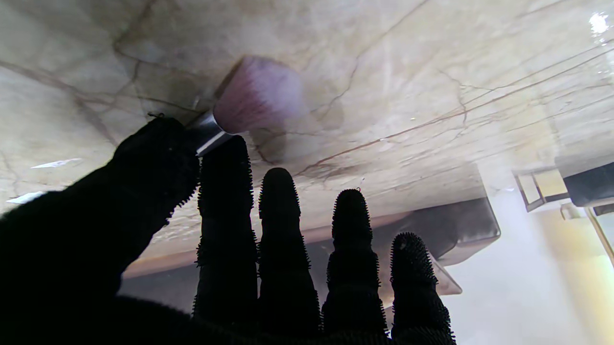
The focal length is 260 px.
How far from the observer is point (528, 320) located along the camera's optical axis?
18.38 inches

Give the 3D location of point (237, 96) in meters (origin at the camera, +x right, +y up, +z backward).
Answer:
(-0.019, 0.027, -0.082)

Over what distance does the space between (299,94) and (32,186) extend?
0.131m

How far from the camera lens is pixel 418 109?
0.112 m

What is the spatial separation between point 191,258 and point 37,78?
0.572 metres

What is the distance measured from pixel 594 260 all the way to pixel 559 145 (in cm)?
44.9

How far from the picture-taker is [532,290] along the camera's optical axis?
48.2cm

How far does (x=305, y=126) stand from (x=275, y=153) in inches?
1.07

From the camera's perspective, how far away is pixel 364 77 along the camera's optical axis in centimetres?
8.4

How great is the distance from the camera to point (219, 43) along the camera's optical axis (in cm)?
6.2

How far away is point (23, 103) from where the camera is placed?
0.069 m

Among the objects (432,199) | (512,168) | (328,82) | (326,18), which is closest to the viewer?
(326,18)

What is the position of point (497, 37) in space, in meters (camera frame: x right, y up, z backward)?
(0.058, 0.042, -0.076)

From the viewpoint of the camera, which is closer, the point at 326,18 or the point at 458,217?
the point at 326,18

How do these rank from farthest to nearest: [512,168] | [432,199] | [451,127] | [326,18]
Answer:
1. [432,199]
2. [512,168]
3. [451,127]
4. [326,18]

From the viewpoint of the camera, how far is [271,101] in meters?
0.088

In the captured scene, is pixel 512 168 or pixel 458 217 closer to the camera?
pixel 512 168

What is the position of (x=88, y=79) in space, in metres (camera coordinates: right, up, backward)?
(-0.053, 0.026, -0.065)

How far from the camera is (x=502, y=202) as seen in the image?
21.14 inches

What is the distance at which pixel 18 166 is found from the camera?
3.94 inches

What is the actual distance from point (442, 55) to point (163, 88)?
8.4 centimetres

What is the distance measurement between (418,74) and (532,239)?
610 millimetres

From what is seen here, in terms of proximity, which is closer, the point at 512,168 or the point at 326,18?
the point at 326,18
